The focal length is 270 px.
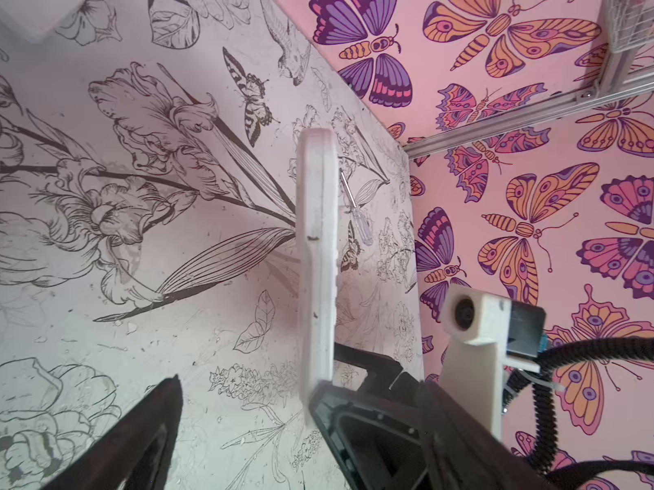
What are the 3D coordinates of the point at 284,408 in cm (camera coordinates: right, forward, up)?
(-4.9, 30.3, -16.8)

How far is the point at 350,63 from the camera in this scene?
1.718ft

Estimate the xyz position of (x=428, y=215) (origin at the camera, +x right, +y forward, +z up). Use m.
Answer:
(0.283, 0.824, 0.080)

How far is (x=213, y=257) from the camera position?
24.4 centimetres

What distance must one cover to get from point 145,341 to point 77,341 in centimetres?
4.1

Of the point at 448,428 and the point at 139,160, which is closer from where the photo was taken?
the point at 448,428

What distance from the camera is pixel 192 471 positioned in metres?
0.212

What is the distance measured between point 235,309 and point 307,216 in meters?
0.168

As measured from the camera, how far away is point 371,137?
595mm

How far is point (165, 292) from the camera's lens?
0.205 metres

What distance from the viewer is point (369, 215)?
54.7cm

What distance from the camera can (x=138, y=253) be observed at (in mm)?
191

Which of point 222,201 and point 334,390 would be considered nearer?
point 334,390

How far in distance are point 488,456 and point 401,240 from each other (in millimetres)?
639

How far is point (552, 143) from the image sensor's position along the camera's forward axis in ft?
2.270

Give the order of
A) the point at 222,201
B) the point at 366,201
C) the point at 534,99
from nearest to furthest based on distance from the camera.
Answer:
the point at 222,201
the point at 366,201
the point at 534,99

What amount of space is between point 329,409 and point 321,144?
11.9cm

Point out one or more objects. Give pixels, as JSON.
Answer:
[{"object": "clear-handled screwdriver", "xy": [358, 212]}]
